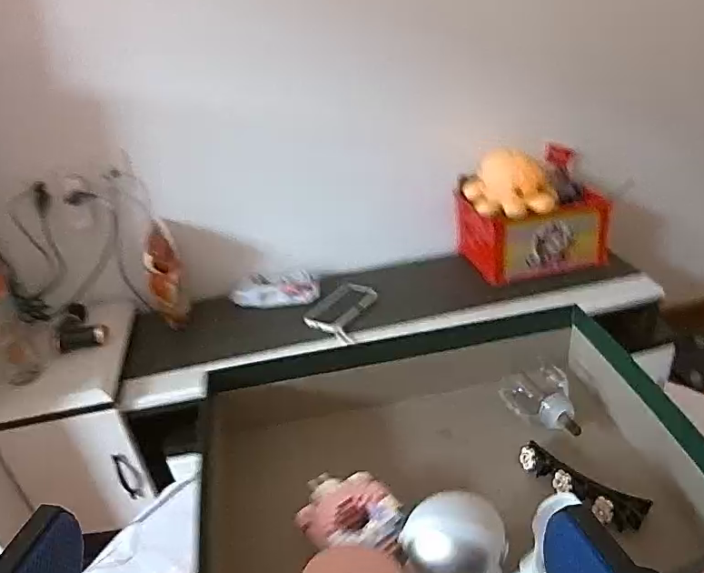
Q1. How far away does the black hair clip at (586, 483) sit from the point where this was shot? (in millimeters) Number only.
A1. 296

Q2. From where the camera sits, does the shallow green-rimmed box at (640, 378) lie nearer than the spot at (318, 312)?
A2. Yes.

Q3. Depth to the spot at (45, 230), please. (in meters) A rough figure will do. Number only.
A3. 1.12

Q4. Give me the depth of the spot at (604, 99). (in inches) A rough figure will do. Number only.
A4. 52

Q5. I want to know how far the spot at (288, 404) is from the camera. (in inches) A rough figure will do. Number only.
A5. 15

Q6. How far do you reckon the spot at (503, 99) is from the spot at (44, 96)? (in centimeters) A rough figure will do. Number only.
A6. 104

